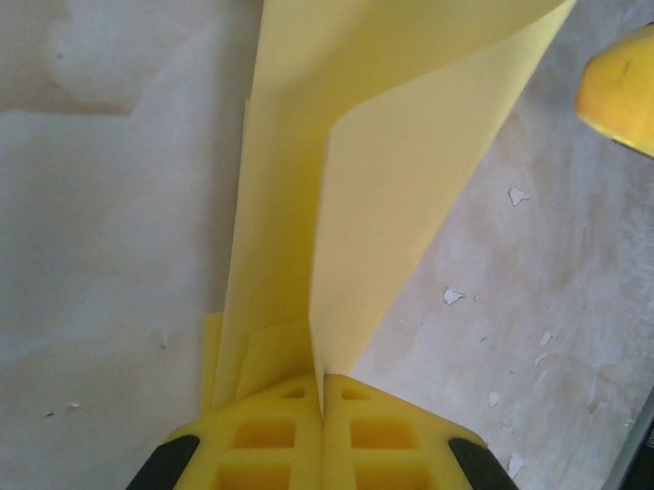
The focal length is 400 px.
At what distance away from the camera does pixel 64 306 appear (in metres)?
0.06

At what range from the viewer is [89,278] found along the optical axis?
0.211 ft

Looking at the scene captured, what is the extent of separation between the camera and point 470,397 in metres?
0.14

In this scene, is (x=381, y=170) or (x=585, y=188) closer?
(x=381, y=170)

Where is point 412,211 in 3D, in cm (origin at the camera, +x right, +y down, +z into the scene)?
(2.0, -0.8, 8.9)

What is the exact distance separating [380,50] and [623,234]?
23.6cm

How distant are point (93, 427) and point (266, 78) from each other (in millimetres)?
69

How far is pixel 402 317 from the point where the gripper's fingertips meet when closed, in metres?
0.03

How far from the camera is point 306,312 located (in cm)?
8.4

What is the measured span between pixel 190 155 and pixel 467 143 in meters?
0.06

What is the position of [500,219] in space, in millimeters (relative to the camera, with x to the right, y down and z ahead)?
(65, -10, 145)

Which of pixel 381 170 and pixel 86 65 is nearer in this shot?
pixel 86 65

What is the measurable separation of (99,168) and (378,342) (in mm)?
79

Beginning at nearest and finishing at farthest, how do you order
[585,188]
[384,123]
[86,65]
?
[86,65]
[384,123]
[585,188]

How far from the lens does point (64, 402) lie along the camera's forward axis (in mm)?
64

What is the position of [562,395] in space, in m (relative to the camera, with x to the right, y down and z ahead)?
(0.122, 0.074, 0.200)

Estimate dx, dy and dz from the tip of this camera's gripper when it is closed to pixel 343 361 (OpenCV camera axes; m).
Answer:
(0.005, -0.007, 0.003)

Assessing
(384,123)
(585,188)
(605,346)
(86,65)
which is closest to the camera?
(86,65)

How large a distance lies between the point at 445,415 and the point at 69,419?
11.1 cm

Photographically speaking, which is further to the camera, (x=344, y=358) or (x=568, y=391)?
(x=568, y=391)

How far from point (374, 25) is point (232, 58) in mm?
31

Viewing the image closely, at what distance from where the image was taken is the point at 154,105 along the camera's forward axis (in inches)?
2.69

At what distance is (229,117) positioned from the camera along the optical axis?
77 millimetres

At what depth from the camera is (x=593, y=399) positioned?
0.23 metres

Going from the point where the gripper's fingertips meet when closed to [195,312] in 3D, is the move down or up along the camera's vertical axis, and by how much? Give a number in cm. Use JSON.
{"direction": "up", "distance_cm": 2.2}

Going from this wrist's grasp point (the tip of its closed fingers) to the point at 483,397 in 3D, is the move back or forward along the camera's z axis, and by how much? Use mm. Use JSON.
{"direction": "forward", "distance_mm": 55}

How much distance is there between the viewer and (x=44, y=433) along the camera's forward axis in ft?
0.20
